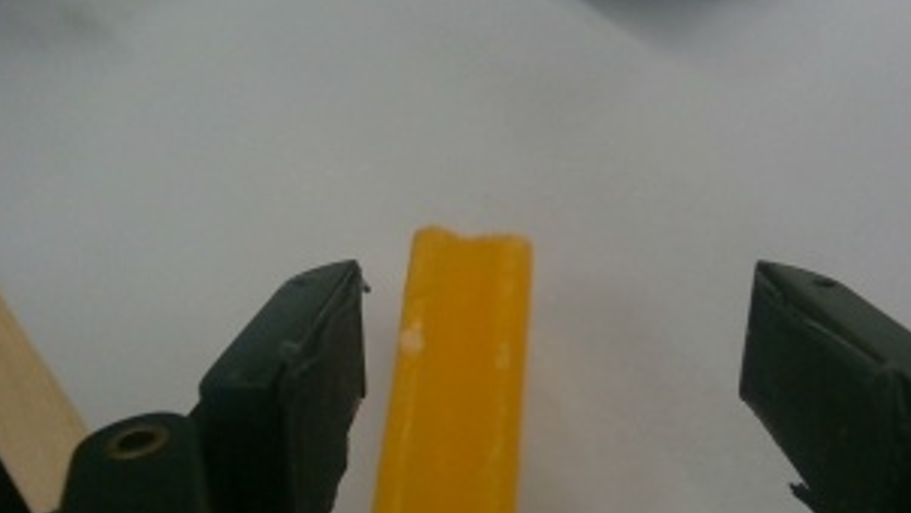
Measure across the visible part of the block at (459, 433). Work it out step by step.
True size: about 2.7 cm
Endpoints: (388, 429), (520, 438)
Size in the image = sqrt((520 - 388)^2 + (438 - 429)^2) = 132 px
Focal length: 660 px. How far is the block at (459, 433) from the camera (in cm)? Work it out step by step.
Depth = focal length * true size / size in the image = 660 * 2.7 / 132 = 13.5 cm
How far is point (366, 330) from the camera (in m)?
0.22
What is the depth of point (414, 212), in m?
0.23
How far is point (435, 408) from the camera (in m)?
0.14
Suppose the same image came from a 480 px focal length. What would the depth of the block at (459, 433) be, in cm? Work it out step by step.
Depth = focal length * true size / size in the image = 480 * 2.7 / 132 = 9.8 cm
